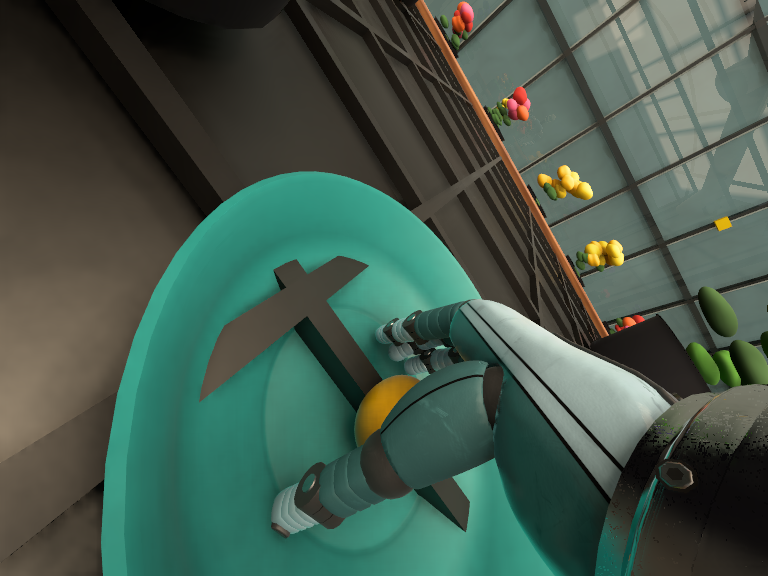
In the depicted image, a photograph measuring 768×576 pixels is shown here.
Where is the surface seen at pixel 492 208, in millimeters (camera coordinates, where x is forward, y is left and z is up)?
(697, -258, 189)

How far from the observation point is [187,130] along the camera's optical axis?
5.05 inches

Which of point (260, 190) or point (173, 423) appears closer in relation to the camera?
point (173, 423)

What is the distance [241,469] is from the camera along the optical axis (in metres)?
0.098

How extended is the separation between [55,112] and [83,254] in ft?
0.198

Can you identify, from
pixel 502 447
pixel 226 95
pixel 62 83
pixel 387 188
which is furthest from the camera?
pixel 387 188

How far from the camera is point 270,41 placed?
25.4 centimetres

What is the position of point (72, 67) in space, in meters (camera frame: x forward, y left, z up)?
(0.123, 0.130, 0.092)

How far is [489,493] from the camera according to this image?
0.572ft

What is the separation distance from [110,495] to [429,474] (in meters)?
0.065

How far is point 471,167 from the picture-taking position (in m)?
0.679

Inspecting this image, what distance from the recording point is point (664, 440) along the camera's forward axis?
0.142ft

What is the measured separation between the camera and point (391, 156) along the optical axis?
1.009ft

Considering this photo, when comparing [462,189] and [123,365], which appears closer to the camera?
[123,365]

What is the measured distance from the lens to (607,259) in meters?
2.071

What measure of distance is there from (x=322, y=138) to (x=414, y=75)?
53.5 centimetres

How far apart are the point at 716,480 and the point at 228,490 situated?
0.112m

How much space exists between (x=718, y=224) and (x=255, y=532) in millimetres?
4778

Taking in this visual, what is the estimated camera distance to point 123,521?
46 millimetres

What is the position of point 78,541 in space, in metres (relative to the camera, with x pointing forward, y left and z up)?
(0.076, 0.079, -0.066)

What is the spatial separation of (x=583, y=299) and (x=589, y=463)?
1.856m

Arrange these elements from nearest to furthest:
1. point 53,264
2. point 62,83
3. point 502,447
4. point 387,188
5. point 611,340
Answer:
point 502,447 < point 53,264 < point 62,83 < point 387,188 < point 611,340

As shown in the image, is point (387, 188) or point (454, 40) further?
point (454, 40)
